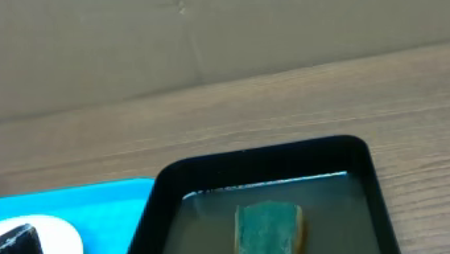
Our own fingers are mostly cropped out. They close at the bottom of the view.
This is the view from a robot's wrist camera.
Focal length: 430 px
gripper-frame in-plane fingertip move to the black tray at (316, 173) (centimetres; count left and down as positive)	(-6.2, 15.8)
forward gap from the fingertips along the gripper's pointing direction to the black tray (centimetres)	25.2
